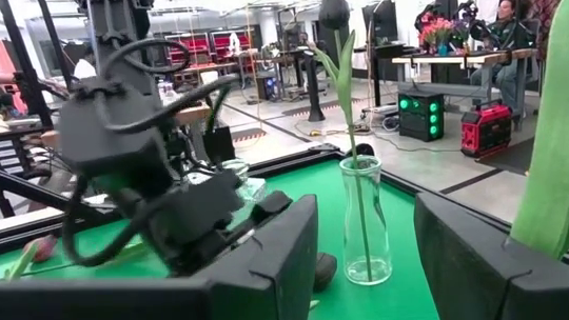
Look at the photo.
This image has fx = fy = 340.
Operator: In the direction the gripper is pointing, would moving 10 centimeters leave the fingertips short of the slim vase near (368, 266)? Answer yes or no.
Robot: yes
Operator: Relative to the slim vase near (368, 266), where is the stem near (366, 240) along the camera's left/right, up/down and forward/back axes? I need it in cm. Round it. Count right and up and forward as positive.
Robot: (0, 3, -1)
Operator: Where the stem near (366, 240) currently is, that's where the near-black artificial tulip near (335, 13) should go; what's the move in the camera's left/right, up/down and forward/back directions? I need it in cm. Round it. Use signs: + is right and up and forward.
Robot: (3, -25, 0)
